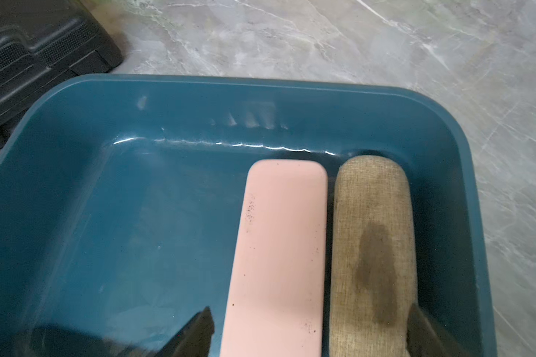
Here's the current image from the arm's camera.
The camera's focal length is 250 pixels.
how far left or right do the fingers have to go to be in line with the stained tan case at (371,270)
Answer:
right 4.7 cm
right shift needed to reach the pink case at (276,270)?
Answer:
no
how far is the stained tan case at (371,270) in front of gripper along the direction its pointing
Answer:
6.8 cm
